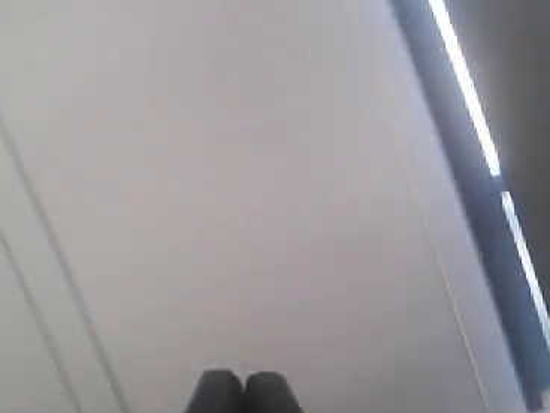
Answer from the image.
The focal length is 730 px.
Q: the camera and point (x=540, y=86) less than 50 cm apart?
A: No
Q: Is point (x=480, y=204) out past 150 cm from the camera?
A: No
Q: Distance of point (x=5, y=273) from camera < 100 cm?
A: Yes
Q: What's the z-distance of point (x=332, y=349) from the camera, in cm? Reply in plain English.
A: That's 91.1 cm.
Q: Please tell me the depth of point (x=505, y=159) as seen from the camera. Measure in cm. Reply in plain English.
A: Depth: 87.2 cm.
